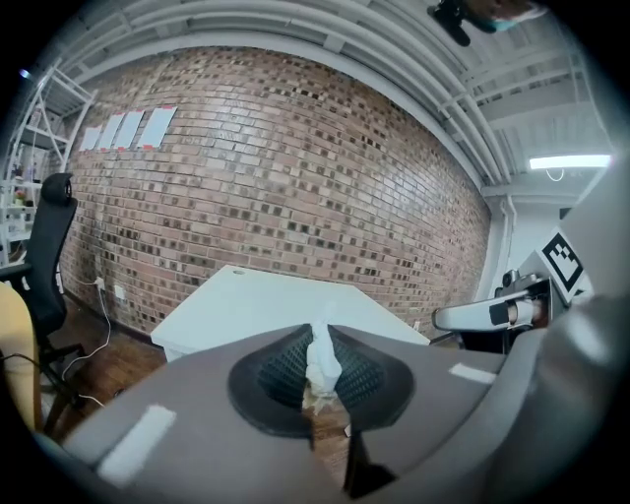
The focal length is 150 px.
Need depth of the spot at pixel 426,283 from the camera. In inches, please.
Around 49.0 inches

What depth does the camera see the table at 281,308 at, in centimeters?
Around 47.5 centimeters

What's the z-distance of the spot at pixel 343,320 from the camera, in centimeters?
Around 49.1 centimeters

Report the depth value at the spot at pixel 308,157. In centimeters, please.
Around 78.2 centimeters

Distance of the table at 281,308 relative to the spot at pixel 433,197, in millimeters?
Around 1551 millimeters

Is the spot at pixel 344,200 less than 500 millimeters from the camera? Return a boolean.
False

